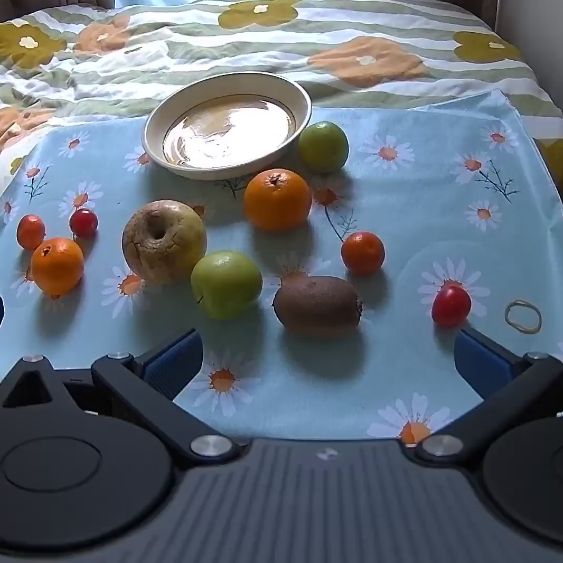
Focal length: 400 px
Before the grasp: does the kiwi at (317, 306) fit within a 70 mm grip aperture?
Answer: Yes.
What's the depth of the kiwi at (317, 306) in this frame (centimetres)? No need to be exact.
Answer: Roughly 29 cm from the viewpoint.
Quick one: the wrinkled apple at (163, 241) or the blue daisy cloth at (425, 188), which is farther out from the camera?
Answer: That's the blue daisy cloth.
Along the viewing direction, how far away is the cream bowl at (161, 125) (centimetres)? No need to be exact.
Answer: The depth is 45 cm.
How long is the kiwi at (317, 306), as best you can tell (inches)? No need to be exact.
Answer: I make the kiwi at (317, 306) about 3 in.
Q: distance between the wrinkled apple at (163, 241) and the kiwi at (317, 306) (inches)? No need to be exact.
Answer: Close to 5 in.
